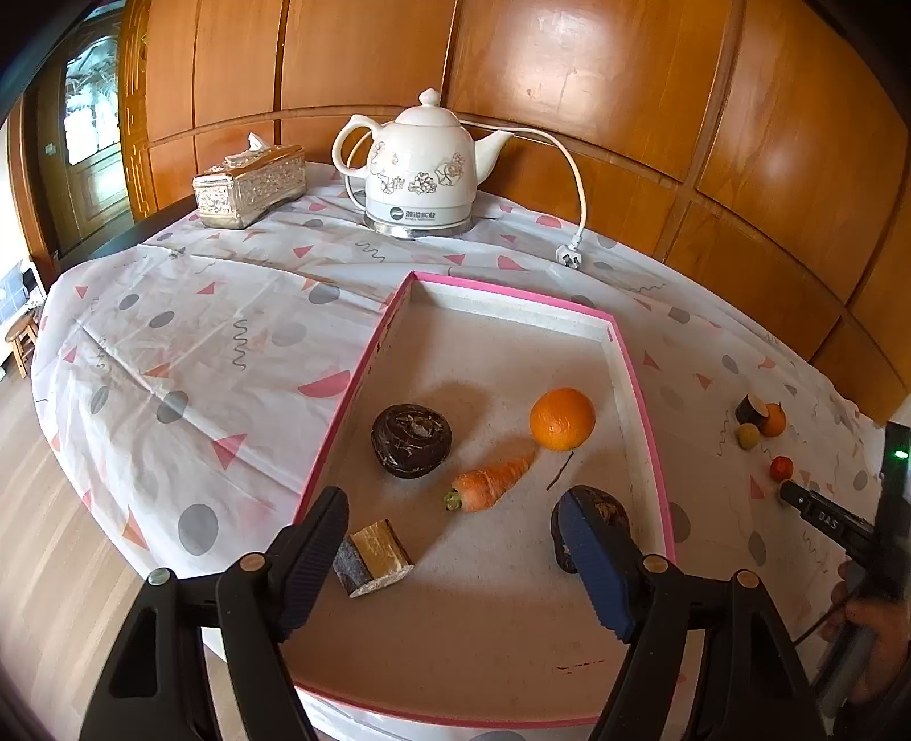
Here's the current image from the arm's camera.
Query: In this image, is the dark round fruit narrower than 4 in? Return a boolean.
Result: True
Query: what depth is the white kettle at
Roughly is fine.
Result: About 13 in
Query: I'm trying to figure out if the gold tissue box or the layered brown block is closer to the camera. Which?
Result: The layered brown block
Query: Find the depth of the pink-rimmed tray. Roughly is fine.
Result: About 11 in
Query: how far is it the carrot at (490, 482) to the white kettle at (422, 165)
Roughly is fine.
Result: About 14 in
